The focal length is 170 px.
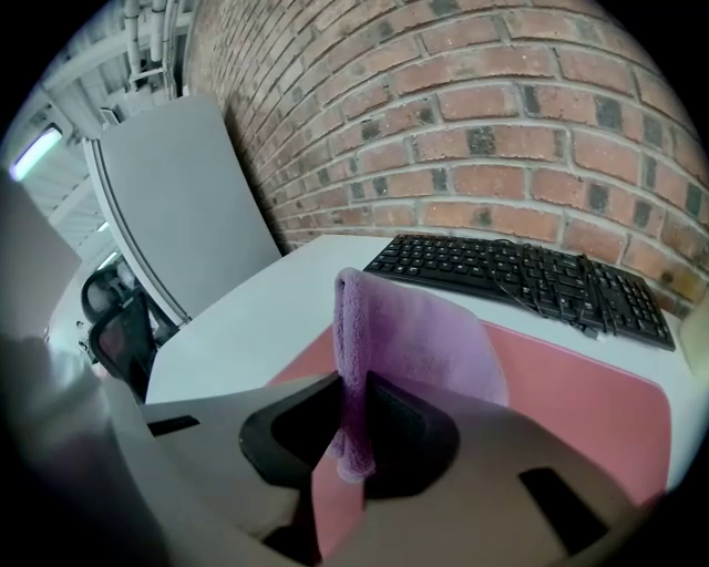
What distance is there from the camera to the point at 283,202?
23.20 inches

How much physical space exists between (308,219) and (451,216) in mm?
460

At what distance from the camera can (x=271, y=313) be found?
0.821ft

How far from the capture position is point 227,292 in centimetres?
60.4

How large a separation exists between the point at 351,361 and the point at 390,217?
32.7 centimetres

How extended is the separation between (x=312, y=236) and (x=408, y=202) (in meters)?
0.403

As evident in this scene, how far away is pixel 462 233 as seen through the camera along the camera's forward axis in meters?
0.260

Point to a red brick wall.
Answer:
(499, 133)

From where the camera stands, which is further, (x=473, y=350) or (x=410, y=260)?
(x=410, y=260)

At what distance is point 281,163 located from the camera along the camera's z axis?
449mm

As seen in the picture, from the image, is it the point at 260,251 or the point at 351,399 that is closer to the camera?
the point at 351,399

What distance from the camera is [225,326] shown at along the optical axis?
0.861ft

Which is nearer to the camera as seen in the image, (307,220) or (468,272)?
(468,272)

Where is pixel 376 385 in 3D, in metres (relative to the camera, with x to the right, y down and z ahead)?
(0.012, 0.054, 0.085)

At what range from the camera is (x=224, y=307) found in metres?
0.327

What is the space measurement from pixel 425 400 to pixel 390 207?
0.347m

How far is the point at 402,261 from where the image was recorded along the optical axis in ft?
0.755

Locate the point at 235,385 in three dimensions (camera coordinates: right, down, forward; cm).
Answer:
(-14.0, 11.4, 15.4)
